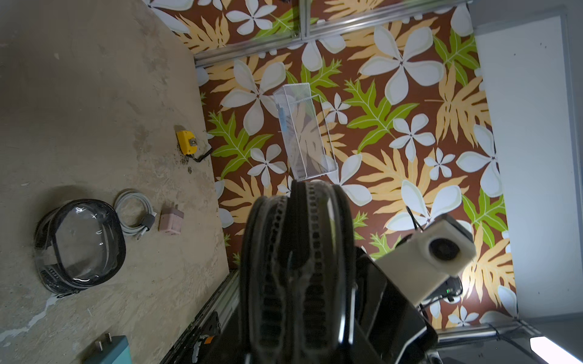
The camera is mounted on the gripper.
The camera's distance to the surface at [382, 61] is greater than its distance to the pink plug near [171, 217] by 28.1 cm.
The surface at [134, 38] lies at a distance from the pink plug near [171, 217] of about 36.3 cm.
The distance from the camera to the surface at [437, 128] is 68.2 cm.
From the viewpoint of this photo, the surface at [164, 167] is 45.5 cm away.
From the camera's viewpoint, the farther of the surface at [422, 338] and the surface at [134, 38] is the surface at [134, 38].
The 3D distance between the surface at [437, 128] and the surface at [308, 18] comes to 52.9 cm.
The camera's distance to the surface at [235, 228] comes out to 76.2 cm.
